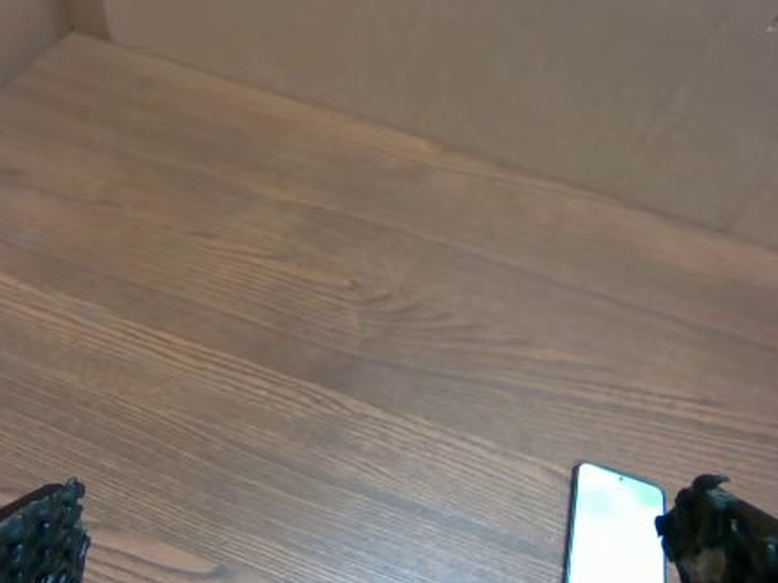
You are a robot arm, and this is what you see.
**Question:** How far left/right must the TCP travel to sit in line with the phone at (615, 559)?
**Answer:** 0.201 metres to the right.

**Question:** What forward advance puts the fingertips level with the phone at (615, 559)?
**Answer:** Approx. 0.247 metres.

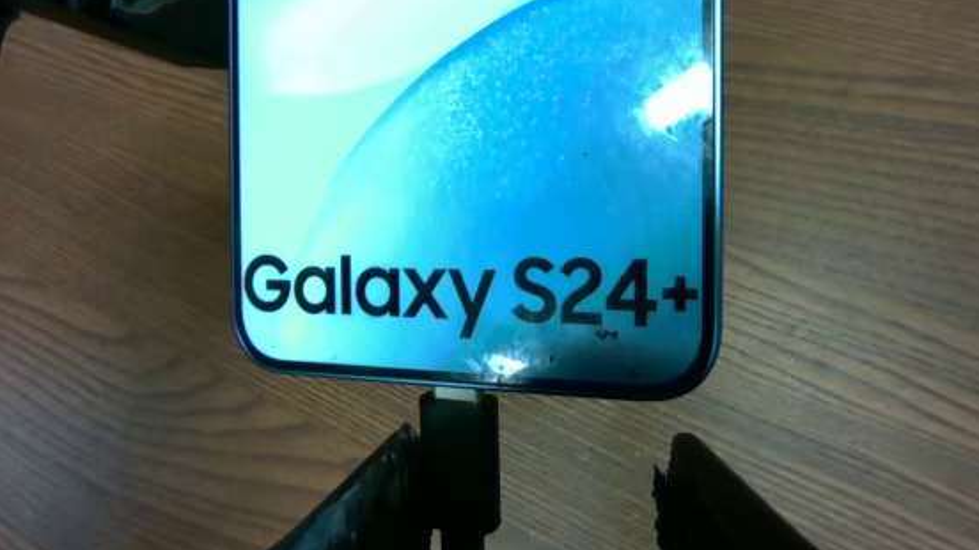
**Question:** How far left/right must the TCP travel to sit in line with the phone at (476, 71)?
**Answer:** 0.011 metres to the left.

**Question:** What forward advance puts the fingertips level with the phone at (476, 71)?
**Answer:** Approx. 0.006 metres.

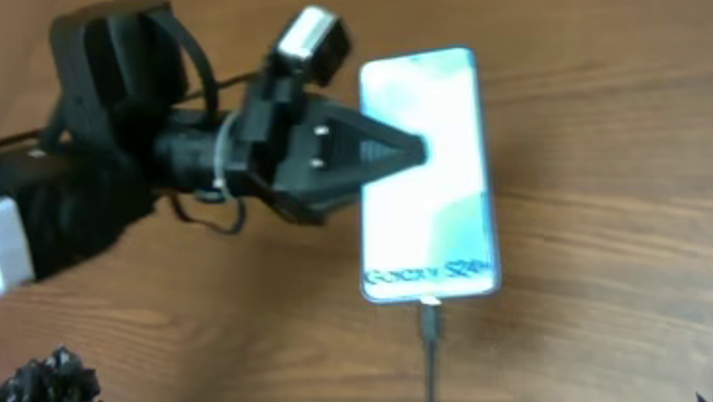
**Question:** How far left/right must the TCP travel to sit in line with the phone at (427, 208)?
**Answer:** 0.005 metres to the right.

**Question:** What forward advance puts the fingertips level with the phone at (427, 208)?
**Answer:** Approx. 0.247 metres.

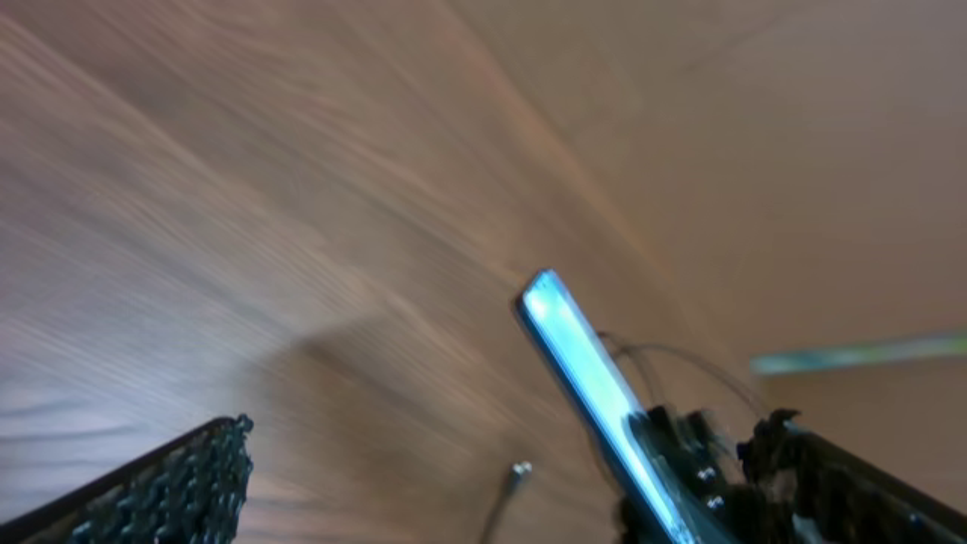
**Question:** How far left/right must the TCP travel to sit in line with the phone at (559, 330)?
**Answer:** 0.038 metres to the right.

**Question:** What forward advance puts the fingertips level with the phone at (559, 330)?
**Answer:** Approx. 0.137 metres.

